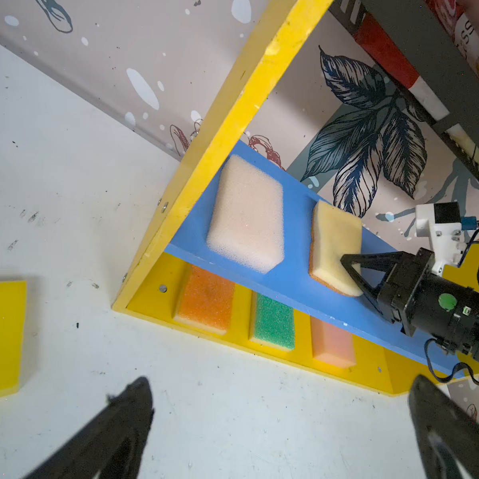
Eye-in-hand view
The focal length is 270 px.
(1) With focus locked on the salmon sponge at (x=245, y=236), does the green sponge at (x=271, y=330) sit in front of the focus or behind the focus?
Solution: behind the focus
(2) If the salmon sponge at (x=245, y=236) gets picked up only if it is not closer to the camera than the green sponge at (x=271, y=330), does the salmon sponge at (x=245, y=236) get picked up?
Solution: no
